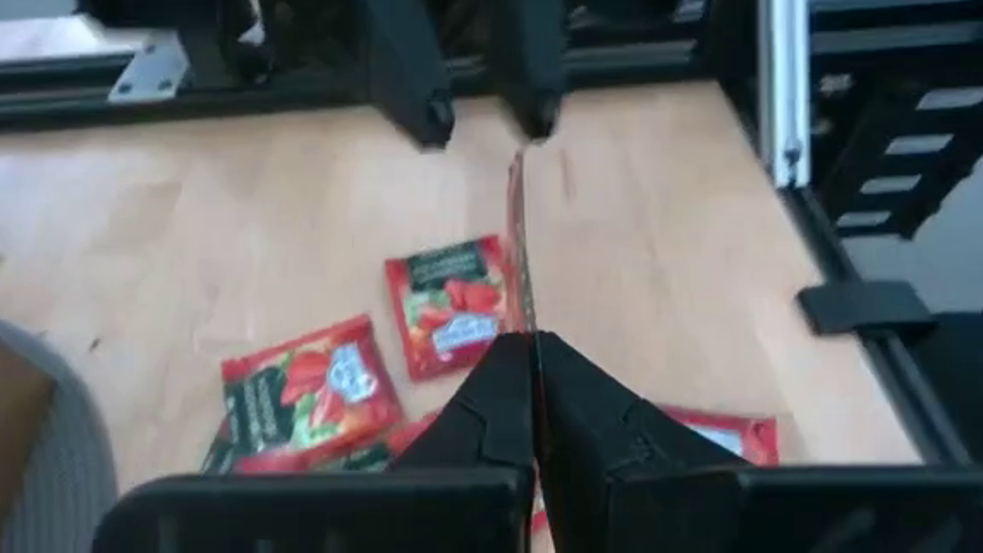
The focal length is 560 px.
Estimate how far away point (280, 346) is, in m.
0.280
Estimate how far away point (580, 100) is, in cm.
39.6
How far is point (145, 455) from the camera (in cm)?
25.1
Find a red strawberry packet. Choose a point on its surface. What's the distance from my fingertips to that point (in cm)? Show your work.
Where the fingertips would meet: at (520, 346), depth: about 11.0 cm
Red strawberry packet: at (310, 392), depth: about 25.8 cm
Forward = object depth - fingertip depth = 25.8 - 11.0 = 14.8 cm
Right of the fingertips: about -8.4 cm
Down from the fingertips: about 4.7 cm
Total distance = sqrt(forward^2 + right^2 + down^2) = sqrt(14.8^2 + (-8.4)^2 + 4.7^2) = 17.7 cm
